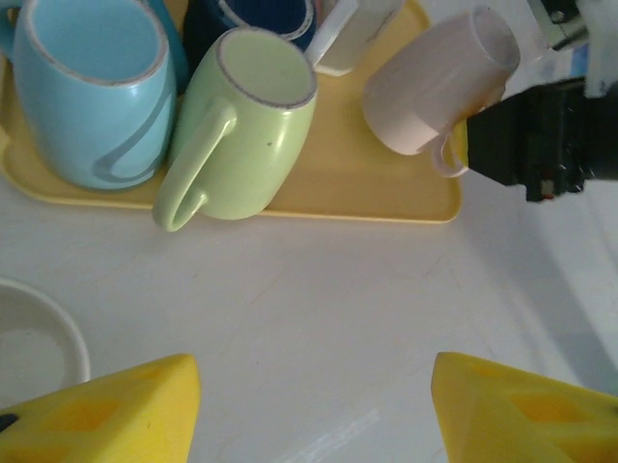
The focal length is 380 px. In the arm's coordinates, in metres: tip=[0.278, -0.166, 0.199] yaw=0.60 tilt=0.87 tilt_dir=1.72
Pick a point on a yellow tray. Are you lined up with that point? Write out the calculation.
Yellow tray: pixel (348, 198)
Going straight down, the gripper lands at: (190, 360)
Error right in the picture: about 0.122 m
Error up in the picture: about 0.134 m
Picture right, in the arm's axes = (cos(yaw), sin(yaw)) = (cos(0.60), sin(0.60)) = (0.825, 0.565)
Picture up, in the arm's axes = (-sin(yaw), cos(yaw)) = (-0.565, 0.825)
Move = error right * picture right + error up * picture up = 0.122 * (0.825, 0.565) + 0.134 * (-0.565, 0.825) = (0.025, 0.179) m
Target = tip + move = (0.278, -0.166) + (0.025, 0.179) = (0.303, 0.013) m
Distance to move = sqrt(0.025^2 + 0.179^2) = 0.181 m
Lined up (within 0.02 m)? 0.181 >= 0.02, so no
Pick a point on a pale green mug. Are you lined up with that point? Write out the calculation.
Pale green mug: pixel (242, 126)
Going straight down, the gripper lands at: (190, 360)
Error right in the picture: about -0.001 m
Error up in the picture: about 0.116 m
Picture right, in the arm's axes = (cos(yaw), sin(yaw)) = (cos(0.60), sin(0.60)) = (0.825, 0.565)
Picture up, in the arm's axes = (-sin(yaw), cos(yaw)) = (-0.565, 0.825)
Move = error right * picture right + error up * picture up = -0.001 * (0.825, 0.565) + 0.116 * (-0.565, 0.825) = (-0.066, 0.095) m
Target = tip + move = (0.278, -0.166) + (-0.066, 0.095) = (0.212, -0.071) m
Distance to move = sqrt((-0.066)^2 + 0.095^2) = 0.116 m
Lined up (within 0.02 m)? 0.116 >= 0.02, so no
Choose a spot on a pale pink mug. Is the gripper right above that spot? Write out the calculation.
Pale pink mug: pixel (435, 87)
Going straight down, the gripper lands at: (190, 360)
Error right in the picture: about 0.133 m
Error up in the picture: about 0.183 m
Picture right, in the arm's axes = (cos(yaw), sin(yaw)) = (cos(0.60), sin(0.60)) = (0.825, 0.565)
Picture up, in the arm's axes = (-sin(yaw), cos(yaw)) = (-0.565, 0.825)
Move = error right * picture right + error up * picture up = 0.133 * (0.825, 0.565) + 0.183 * (-0.565, 0.825) = (0.006, 0.226) m
Target = tip + move = (0.278, -0.166) + (0.006, 0.226) = (0.284, 0.060) m
Distance to move = sqrt(0.006^2 + 0.226^2) = 0.226 m
Lined up (within 0.02 m)? 0.226 >= 0.02, so no
